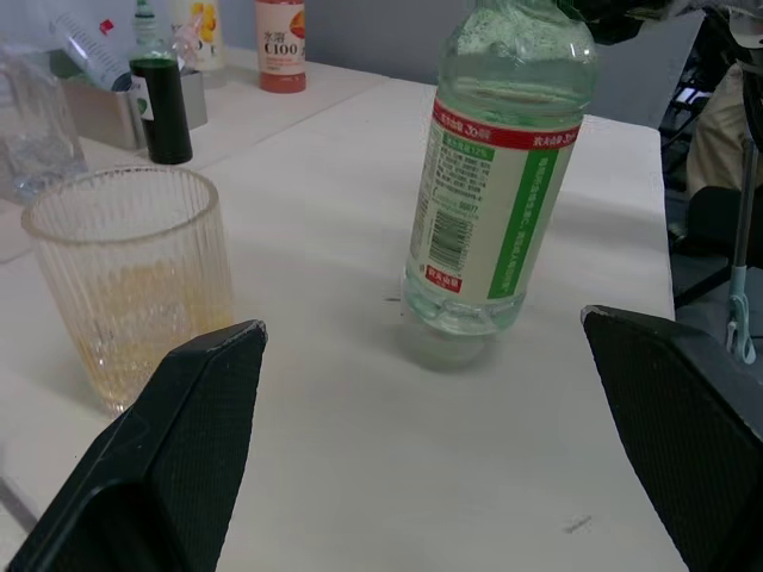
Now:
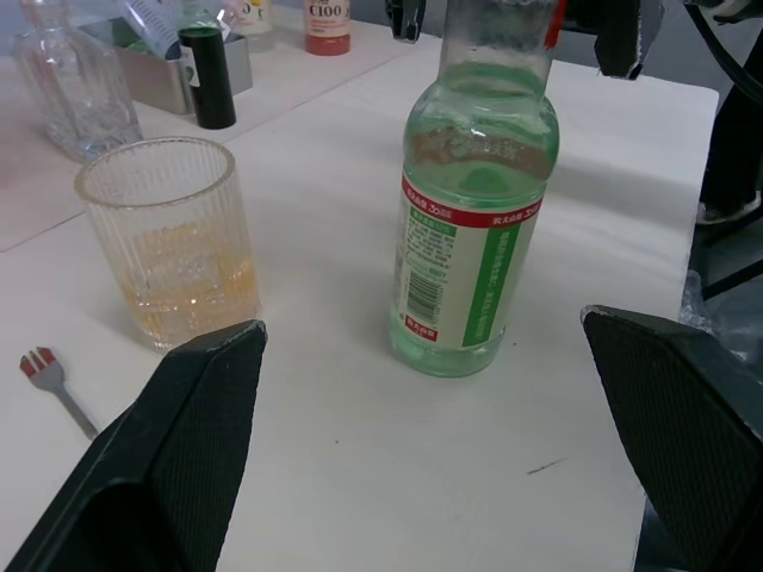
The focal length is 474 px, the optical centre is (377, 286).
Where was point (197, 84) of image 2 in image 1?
[150, 117]
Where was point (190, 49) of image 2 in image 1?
[143, 79]
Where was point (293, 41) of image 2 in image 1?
[246, 78]
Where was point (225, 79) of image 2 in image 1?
[182, 112]
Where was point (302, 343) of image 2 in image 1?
[292, 396]
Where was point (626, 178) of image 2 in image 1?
[596, 208]
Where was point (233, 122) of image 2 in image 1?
[189, 157]
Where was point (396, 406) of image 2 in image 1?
[409, 463]
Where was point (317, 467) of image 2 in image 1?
[328, 547]
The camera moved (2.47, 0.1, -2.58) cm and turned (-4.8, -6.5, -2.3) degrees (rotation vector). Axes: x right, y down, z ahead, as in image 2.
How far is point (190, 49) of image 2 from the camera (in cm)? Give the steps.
Same point in image 1: (143, 79)
Lens distortion: small
Without the rotation = (143, 79) rotated by (4.8, 6.5, 2.3) degrees = (208, 33)
Shift in x = 208 − 190 = 18 px
Pixels from centre = 208 − 377 = -169 px
Depth = (focal length × move right − pixels from centre × move ahead) / shift = (474 × 2.47 − (-169) × (-2.58)) / 18 = (1170.78 − 436.02) / 18 = 734.76 / 18 = 40.8 cm
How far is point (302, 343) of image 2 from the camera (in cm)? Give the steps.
Same point in image 1: (292, 396)
Lens distortion: small
Without the rotation = (292, 396) rotated by (4.8, 6.5, 2.3) degrees = (344, 351)
Shift in x = 344 − 302 = 42 px
Pixels from centre = 344 − 377 = -33 px
Depth = (focal length × move right − pixels from centre × move ahead) / shift = (474 × 2.47 − (-33) × (-2.58)) / 42 = (1170.78 − 85.14) / 42 = 1085.64 / 42 = 25.8 cm
